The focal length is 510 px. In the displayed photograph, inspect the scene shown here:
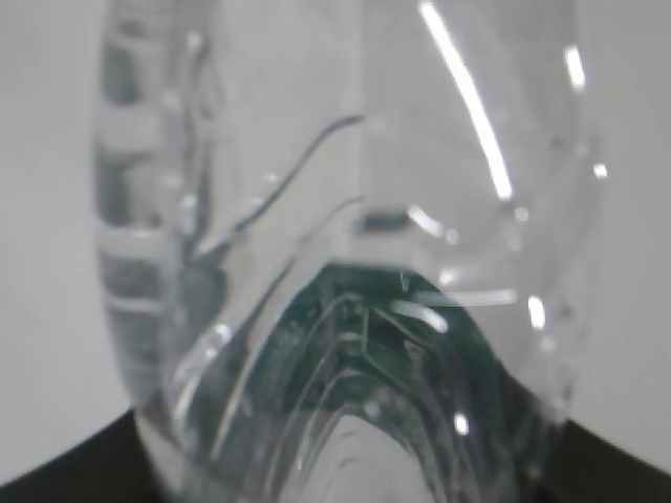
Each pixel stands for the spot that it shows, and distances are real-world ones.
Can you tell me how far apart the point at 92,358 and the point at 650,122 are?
44.8 centimetres

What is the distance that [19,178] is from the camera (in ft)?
1.128

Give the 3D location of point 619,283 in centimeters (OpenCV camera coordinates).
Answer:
(16.8, 3.0, 31.0)

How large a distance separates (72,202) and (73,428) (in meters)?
0.191

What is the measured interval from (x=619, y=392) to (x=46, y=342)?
0.394 meters

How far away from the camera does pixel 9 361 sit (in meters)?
0.361

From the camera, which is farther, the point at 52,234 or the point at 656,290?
the point at 52,234

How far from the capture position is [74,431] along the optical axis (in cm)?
43.5

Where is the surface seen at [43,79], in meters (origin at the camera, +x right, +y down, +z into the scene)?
(-0.197, -0.103, 0.348)

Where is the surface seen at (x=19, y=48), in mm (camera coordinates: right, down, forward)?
(-201, -116, 327)

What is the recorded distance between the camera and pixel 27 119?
0.342 m

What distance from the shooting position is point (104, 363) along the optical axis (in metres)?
0.447

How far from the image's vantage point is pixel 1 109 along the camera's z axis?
1.058 ft

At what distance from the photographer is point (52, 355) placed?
1.310ft

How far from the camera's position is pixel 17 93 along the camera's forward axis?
331 millimetres

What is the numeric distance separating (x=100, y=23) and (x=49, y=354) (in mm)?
251

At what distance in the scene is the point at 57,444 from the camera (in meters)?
0.417

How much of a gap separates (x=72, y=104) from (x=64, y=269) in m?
0.124

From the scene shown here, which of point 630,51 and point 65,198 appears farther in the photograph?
point 65,198

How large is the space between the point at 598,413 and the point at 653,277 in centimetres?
8.7
